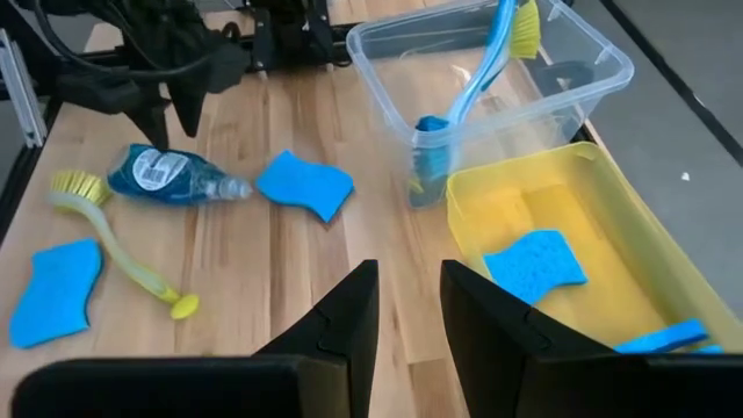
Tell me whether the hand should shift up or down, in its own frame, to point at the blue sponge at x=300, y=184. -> Down
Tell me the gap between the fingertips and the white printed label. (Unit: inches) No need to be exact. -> ~17in
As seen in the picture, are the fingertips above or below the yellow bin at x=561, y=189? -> Below
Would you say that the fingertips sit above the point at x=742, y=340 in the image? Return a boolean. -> True
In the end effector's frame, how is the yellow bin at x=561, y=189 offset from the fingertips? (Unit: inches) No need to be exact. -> 8in right / 3in down / 14in forward
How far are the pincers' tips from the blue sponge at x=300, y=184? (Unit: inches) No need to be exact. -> ~15in
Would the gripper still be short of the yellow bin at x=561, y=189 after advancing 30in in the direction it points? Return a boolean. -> False
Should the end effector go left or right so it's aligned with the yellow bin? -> Right
